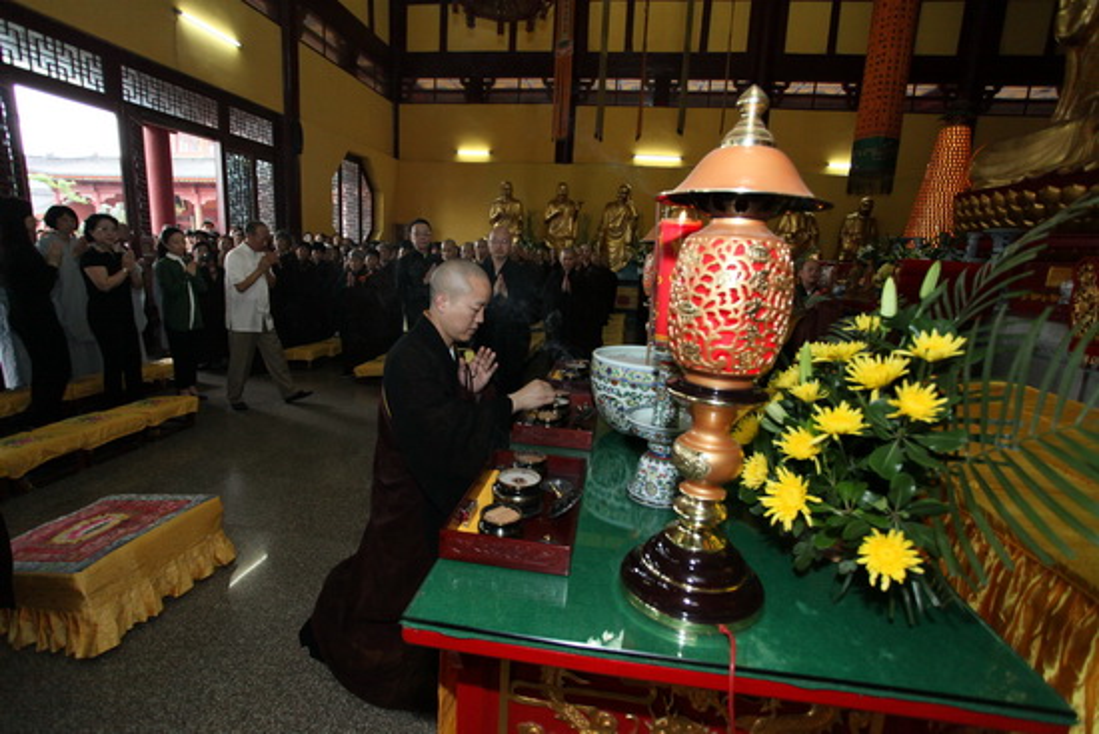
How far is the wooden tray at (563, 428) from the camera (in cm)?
140.7
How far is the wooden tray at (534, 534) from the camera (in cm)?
87.1
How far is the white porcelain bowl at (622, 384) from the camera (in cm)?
127.8
